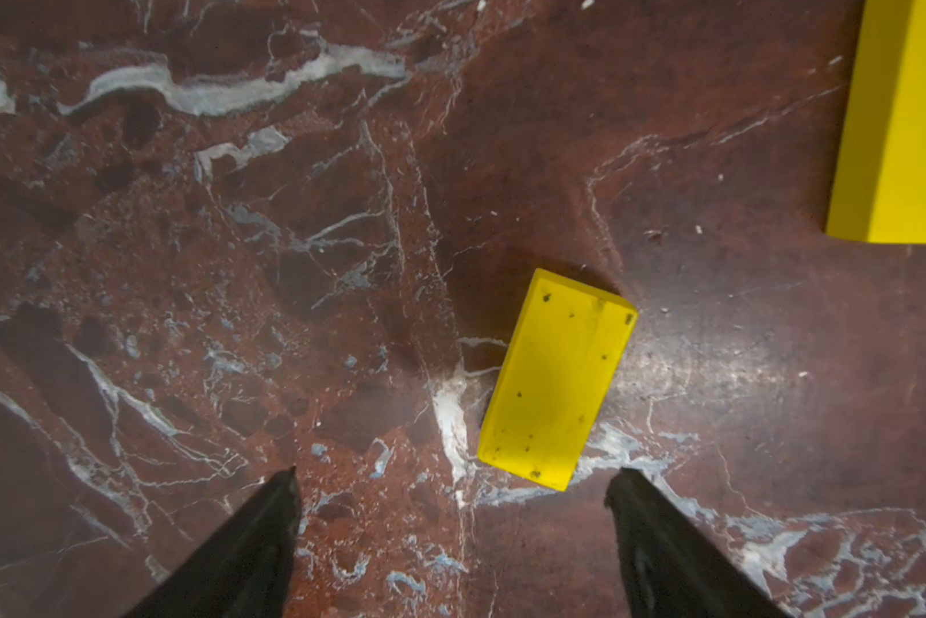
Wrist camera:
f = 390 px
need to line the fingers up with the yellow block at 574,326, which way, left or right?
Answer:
right
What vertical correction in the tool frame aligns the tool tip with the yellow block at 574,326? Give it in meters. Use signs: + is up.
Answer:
0.023
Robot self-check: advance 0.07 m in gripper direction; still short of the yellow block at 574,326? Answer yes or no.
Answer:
No
